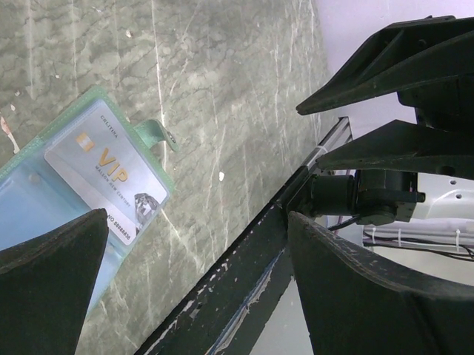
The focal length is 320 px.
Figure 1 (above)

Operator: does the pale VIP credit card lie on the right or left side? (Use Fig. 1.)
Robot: left
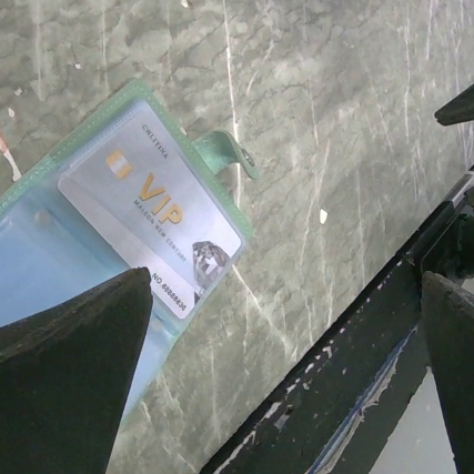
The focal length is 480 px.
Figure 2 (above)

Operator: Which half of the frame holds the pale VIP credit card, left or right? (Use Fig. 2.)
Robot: left
